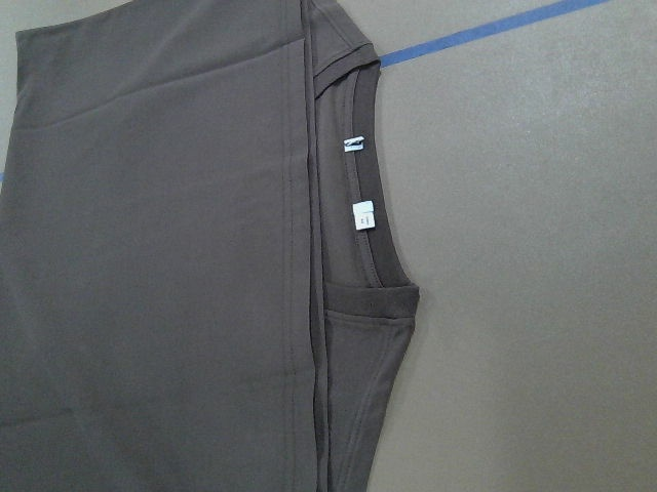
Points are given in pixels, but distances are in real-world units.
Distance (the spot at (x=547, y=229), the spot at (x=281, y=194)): 173 mm
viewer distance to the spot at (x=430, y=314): 274 mm
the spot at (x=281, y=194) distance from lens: 335 mm
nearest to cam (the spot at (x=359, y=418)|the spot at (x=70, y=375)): the spot at (x=359, y=418)
